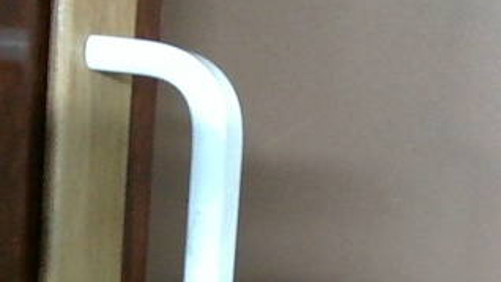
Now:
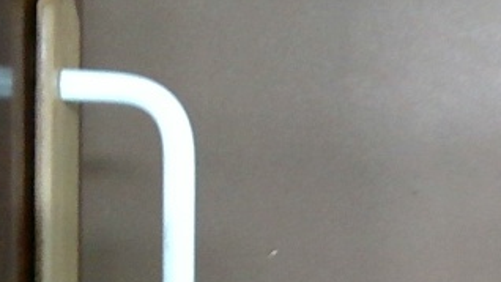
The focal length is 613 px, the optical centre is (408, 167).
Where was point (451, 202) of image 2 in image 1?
out of view
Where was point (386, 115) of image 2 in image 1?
out of view
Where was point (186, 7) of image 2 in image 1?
out of view
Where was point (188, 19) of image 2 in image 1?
out of view
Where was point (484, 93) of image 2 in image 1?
out of view
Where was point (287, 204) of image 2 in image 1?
out of view
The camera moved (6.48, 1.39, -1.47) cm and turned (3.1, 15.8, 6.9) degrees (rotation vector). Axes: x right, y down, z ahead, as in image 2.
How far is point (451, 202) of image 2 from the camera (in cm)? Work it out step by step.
Match in image 1: out of view, so can't triangulate
Depth by eye: about 31.6 cm
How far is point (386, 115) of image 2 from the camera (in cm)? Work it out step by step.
Match in image 1: out of view, so can't triangulate
Depth by eye: about 30.9 cm
